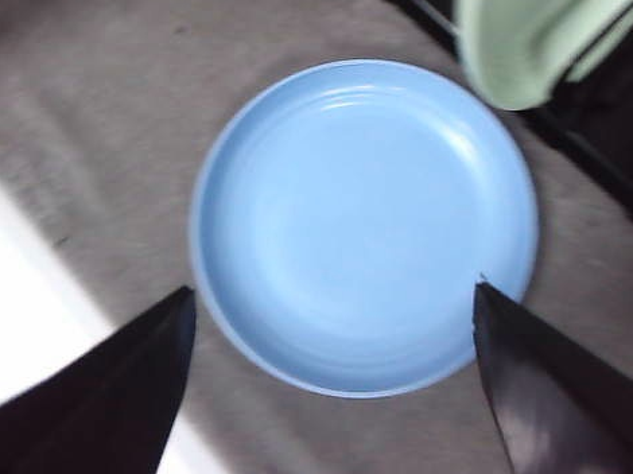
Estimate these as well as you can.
Input: Relative to the gripper, how far over to the left or right is the blue plate at (361, 194)? Report lengths in m.
Output: right by 0.019 m
Input: how far forward must the claw go to be level with the blue plate at (361, 194)
(1) 0.243 m (2) 0.114 m
Output: (1)
